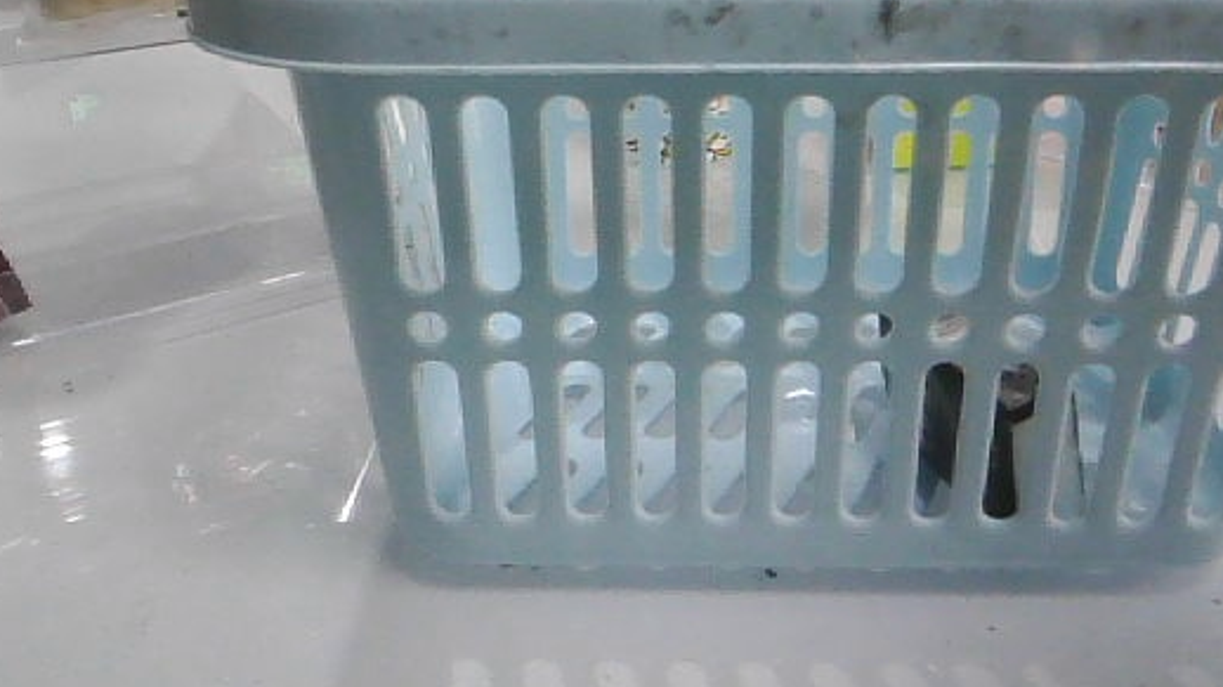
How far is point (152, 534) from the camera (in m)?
0.363
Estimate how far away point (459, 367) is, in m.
0.303
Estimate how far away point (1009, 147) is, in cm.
27.1
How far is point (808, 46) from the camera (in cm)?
24.2
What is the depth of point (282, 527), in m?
0.367
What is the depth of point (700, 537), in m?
0.327
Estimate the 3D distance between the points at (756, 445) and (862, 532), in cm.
4.2
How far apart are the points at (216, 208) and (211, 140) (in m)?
0.111
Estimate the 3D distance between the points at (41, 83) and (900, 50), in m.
0.748
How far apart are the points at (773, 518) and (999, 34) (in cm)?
15.3
